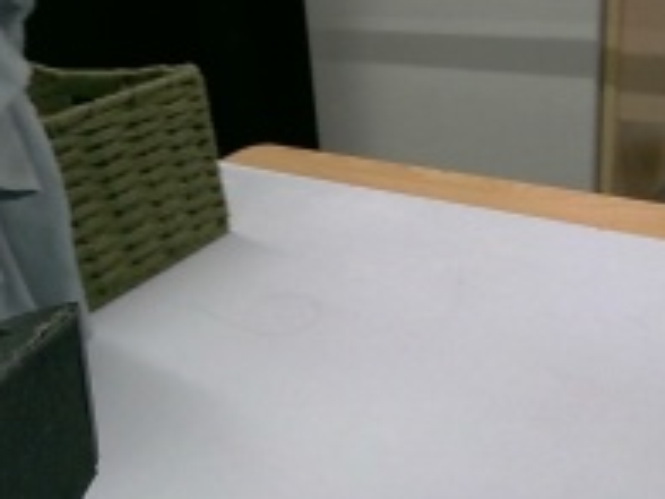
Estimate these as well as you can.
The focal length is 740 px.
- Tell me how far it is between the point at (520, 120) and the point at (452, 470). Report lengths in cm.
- 143 cm
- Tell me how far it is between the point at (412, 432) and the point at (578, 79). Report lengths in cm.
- 137 cm
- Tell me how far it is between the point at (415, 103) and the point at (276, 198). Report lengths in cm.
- 124 cm
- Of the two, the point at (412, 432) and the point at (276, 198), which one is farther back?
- the point at (276, 198)
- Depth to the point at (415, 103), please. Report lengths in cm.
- 177 cm
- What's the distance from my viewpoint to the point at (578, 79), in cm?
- 153 cm
